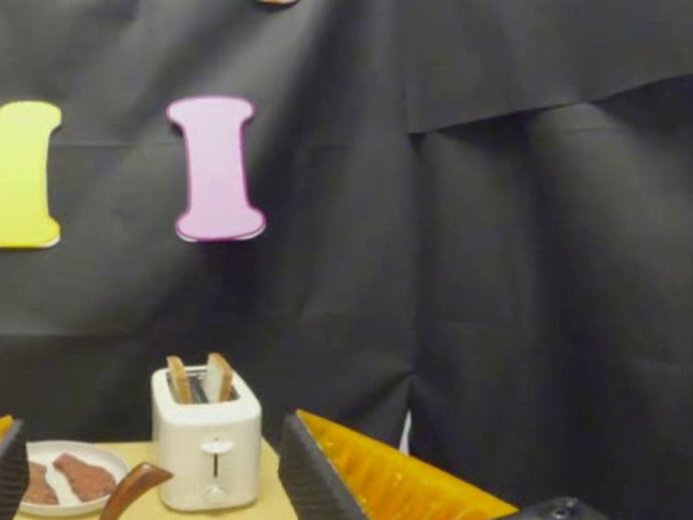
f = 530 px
Estimate how far from the lens the point at column 5, row 32 is. Use cm. Answer: About 73.1cm.
Estimate how far from the lens the point at column 471, row 407 is. Use cm. Answer: About 99.0cm.
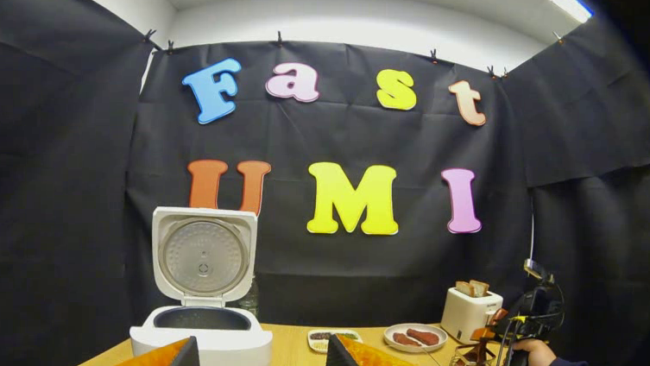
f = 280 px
Estimate how far from the lens the point at column 495, row 274 is. Use cm. Answer: About 86.4cm.
Estimate how far from the lens the point at column 400, row 232 is. Use cm. Answer: About 94.3cm.
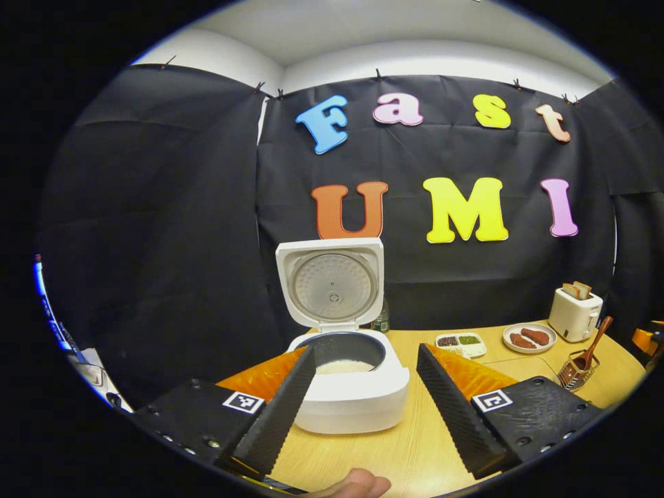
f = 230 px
Estimate how far from the lens the point at column 299, row 151 is. Use cm. Answer: About 88.9cm.
Estimate how far from the lens the point at column 319, row 90 is. Use cm. Answer: About 84.6cm.
